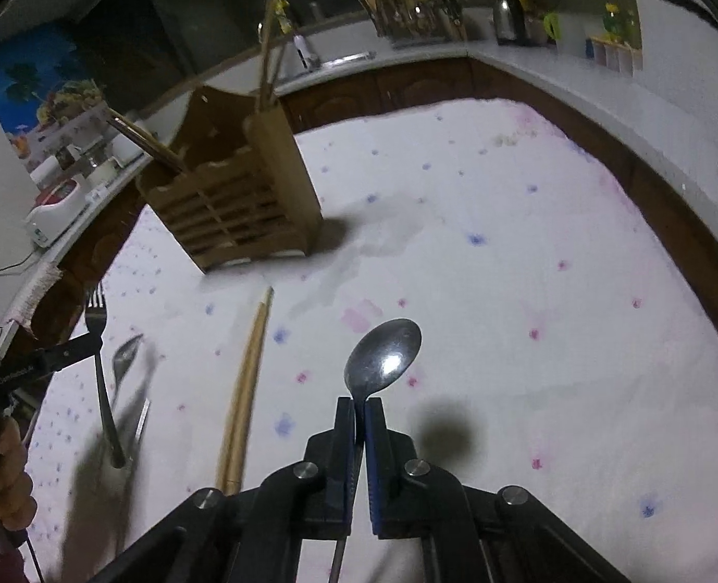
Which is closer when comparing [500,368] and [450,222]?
[500,368]

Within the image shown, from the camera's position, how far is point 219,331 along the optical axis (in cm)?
23.8

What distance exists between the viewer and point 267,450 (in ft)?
0.530

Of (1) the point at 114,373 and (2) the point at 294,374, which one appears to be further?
(1) the point at 114,373

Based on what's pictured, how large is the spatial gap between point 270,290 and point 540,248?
8.22 inches

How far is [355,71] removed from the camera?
894mm

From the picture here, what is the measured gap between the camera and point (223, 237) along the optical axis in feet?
0.876

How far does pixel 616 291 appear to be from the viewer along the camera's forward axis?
16.3 cm

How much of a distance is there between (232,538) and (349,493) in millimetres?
33

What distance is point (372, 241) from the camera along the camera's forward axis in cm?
25.6

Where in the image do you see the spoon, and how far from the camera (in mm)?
[383, 357], 120 mm

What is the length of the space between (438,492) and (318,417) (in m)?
0.113

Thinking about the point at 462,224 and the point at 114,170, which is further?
the point at 114,170

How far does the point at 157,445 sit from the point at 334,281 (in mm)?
183

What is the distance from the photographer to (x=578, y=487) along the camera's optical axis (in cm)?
10.3

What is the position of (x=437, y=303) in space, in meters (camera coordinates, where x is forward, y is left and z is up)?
(0.198, -0.049, -0.007)

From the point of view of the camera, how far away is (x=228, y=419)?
0.178m

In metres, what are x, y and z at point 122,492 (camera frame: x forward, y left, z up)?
(0.158, 0.183, -0.148)
